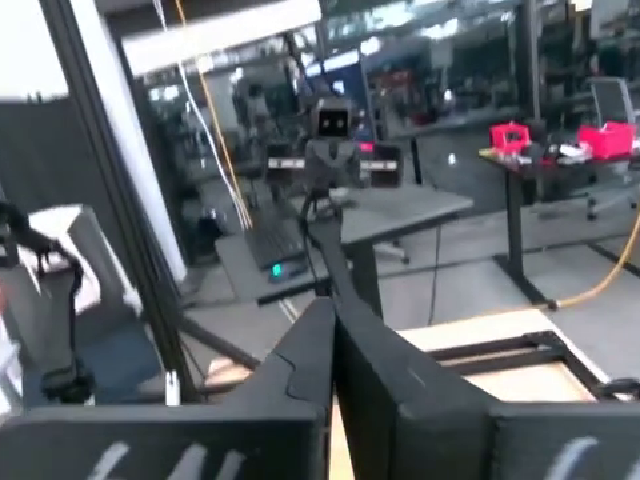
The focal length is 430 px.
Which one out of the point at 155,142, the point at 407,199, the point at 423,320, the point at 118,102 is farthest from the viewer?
the point at 155,142

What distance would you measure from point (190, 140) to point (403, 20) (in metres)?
2.214

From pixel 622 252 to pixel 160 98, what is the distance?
3969mm

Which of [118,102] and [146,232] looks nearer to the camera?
[146,232]

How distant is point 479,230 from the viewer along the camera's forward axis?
403.2 centimetres

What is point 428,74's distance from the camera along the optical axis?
3.928 meters

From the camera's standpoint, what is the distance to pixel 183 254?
171.82 inches

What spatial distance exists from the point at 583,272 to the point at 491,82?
1888 millimetres

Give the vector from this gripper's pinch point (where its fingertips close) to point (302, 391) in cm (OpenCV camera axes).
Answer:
(-0.7, 0.3, -4.8)

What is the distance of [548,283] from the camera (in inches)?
117.23

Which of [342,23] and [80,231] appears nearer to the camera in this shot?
[80,231]

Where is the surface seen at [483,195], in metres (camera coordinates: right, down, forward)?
(1.494, -0.411, 4.083)

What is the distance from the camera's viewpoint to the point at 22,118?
113.41 inches

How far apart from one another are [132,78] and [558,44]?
3753 mm

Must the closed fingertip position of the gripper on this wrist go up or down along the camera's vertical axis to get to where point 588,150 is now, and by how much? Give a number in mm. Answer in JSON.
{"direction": "up", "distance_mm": 513}

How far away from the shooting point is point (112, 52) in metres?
3.734

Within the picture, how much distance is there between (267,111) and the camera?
402.4 cm

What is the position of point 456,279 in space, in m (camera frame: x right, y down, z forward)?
(0.997, 0.289, 3.252)

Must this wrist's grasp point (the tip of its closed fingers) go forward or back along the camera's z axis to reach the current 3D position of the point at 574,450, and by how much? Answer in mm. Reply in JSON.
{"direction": "back", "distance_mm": 72}

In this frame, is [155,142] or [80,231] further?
[155,142]

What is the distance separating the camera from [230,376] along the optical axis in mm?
965

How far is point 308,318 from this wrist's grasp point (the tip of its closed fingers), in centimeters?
1.9

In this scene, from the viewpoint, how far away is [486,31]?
384.0 cm

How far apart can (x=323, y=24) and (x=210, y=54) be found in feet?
3.423

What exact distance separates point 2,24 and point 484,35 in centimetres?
381.0

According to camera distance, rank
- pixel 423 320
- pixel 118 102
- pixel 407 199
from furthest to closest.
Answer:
pixel 118 102 → pixel 423 320 → pixel 407 199

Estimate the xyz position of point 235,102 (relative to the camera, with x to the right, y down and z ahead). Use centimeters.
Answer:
(-79.3, -128.5, 400.4)
